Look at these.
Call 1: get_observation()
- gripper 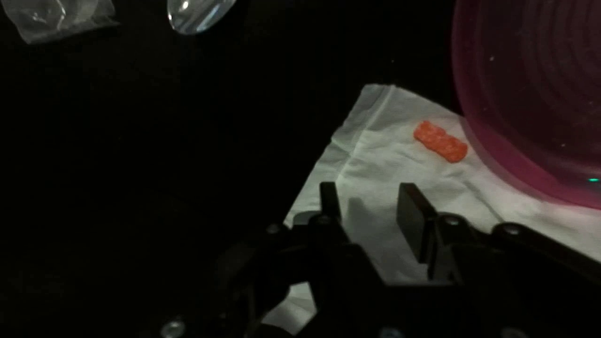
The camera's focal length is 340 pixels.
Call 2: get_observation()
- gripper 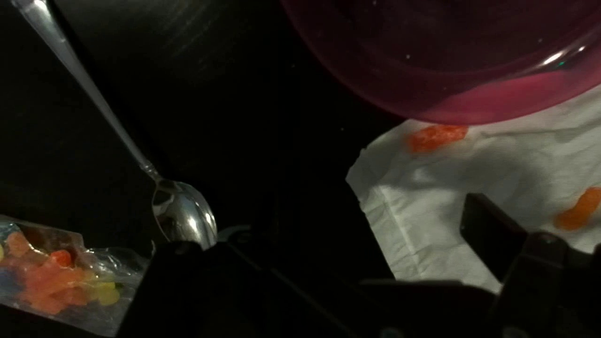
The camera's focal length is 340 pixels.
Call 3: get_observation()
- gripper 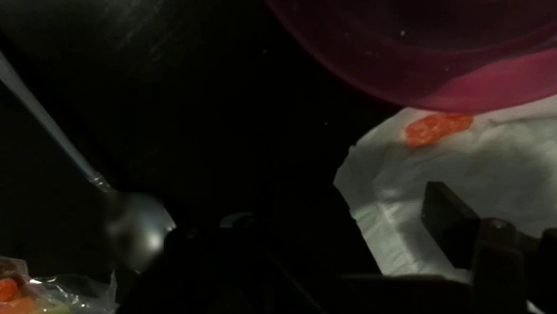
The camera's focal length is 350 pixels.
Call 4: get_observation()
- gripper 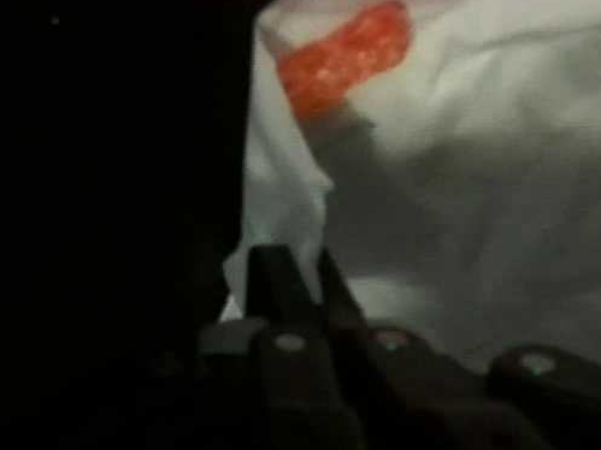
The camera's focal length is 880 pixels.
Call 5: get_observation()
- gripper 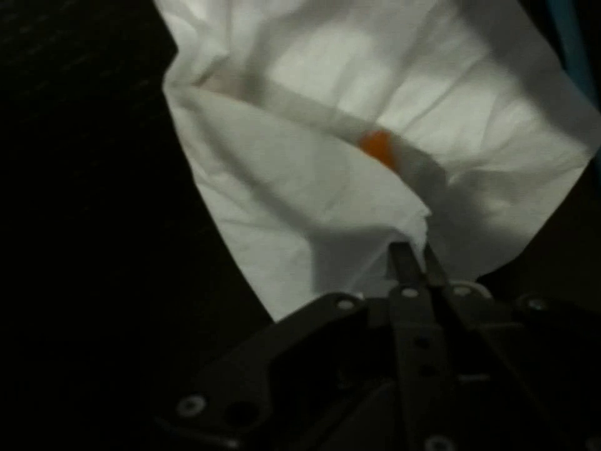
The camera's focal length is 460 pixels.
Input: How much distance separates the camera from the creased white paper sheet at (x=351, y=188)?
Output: Somewhere near 6.4 inches.
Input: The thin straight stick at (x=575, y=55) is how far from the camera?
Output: It's roughly 6.4 inches from the lens.
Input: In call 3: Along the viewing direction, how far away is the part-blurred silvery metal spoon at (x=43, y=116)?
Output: 5.9 inches or so.
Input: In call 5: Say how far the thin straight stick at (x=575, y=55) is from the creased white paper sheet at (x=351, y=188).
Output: They're about 3.7 inches apart.
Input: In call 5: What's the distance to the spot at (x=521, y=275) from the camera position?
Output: Maybe 9.6 inches.
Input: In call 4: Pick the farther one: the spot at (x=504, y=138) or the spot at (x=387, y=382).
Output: Farther: the spot at (x=504, y=138)
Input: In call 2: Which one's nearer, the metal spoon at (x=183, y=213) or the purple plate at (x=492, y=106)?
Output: Closer: the purple plate
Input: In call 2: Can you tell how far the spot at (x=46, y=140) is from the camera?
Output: It's about 7.5 inches away.
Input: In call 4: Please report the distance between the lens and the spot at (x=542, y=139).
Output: The spot at (x=542, y=139) sits about 7.6 inches away.
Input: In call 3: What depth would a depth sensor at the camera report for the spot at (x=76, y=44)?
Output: Around 5.5 inches.
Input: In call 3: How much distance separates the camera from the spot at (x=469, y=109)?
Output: Somewhere near 5.9 inches.
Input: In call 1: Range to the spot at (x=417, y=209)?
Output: I'd estimate 5.5 inches.
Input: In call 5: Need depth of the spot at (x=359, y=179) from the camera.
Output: Looks like 6.3 inches.
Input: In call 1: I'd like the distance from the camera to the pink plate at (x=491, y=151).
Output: Around 7.4 inches.
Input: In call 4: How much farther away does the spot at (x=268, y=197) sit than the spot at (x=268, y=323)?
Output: Something like 1.1 inches.
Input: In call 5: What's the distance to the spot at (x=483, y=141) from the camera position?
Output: Around 6.6 inches.
